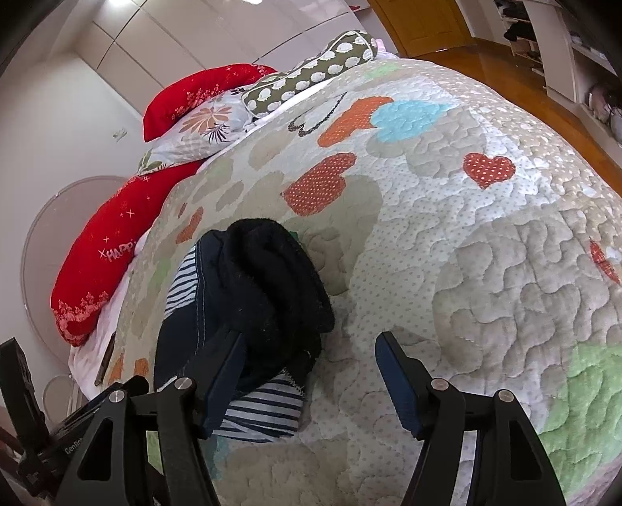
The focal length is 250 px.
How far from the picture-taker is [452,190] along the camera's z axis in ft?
0.50

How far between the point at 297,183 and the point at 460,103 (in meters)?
0.22

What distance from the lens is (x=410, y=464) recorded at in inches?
2.94

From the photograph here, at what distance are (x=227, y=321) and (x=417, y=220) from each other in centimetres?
13.8

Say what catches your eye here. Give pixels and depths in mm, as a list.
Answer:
- pants (250, 299): 124 mm
- quilt (453, 235): 134 mm

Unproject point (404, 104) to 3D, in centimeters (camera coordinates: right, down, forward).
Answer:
(11.2, -18.2, 24.1)

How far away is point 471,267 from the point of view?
0.12 metres

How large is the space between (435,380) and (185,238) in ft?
1.48

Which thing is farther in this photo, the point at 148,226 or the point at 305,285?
the point at 148,226

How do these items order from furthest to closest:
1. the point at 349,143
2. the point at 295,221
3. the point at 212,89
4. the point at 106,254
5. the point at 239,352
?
the point at 212,89 > the point at 106,254 > the point at 349,143 > the point at 295,221 > the point at 239,352

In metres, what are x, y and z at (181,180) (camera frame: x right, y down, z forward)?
(-0.425, -0.247, 0.702)

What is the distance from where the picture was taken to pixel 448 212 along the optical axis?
14.5cm

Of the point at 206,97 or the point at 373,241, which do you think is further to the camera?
the point at 206,97

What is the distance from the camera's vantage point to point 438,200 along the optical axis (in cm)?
15.6

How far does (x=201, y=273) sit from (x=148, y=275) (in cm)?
41.3

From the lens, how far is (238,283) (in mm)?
130

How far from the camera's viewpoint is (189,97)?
673mm

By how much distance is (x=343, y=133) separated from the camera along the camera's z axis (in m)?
0.28
